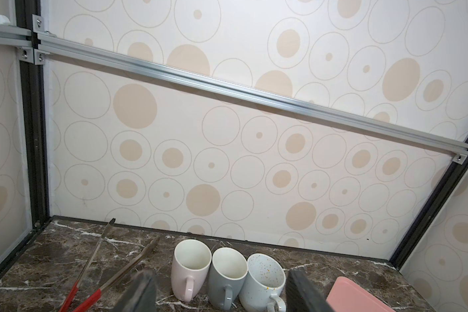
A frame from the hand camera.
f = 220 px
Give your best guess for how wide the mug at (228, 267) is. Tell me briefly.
It measures about 7 cm.
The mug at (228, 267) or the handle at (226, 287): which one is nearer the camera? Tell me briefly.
Looks like the handle.
